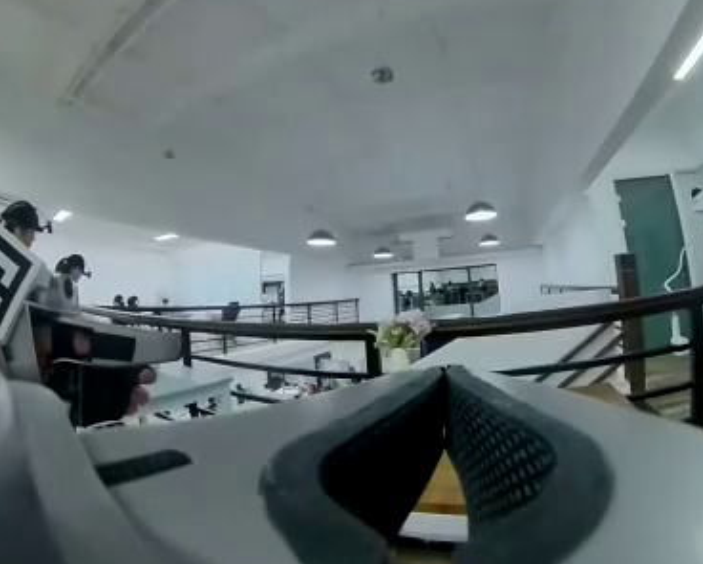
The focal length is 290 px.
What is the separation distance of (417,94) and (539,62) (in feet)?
4.926

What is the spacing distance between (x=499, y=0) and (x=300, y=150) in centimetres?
336.2

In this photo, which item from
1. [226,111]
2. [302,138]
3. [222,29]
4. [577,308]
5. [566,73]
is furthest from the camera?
[302,138]

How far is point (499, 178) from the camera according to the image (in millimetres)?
4715

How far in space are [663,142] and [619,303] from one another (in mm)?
3608

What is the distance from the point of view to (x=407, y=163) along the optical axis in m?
4.501

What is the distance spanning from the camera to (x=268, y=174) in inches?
193.15

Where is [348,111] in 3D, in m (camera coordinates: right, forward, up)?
(-0.143, 3.369, 2.135)

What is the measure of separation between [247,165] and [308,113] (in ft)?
5.544

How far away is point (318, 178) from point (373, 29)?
3.069 m

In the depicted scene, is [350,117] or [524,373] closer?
[524,373]

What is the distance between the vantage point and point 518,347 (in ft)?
7.161

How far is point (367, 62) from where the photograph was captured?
2.539 m

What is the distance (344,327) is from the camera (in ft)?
4.342

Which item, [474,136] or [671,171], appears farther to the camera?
[474,136]

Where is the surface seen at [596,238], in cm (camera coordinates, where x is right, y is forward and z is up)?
(291.4, 262.0, 43.3)

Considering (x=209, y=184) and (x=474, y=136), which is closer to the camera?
(x=474, y=136)

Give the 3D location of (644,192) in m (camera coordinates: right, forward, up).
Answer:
(3.553, 2.230, 0.996)

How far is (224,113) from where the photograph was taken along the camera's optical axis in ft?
11.398

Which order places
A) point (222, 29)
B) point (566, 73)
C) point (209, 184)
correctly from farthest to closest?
point (209, 184), point (222, 29), point (566, 73)

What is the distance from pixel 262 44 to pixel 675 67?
3414mm

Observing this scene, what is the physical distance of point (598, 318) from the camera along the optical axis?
836 millimetres

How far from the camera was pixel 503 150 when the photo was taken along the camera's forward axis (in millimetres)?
3830
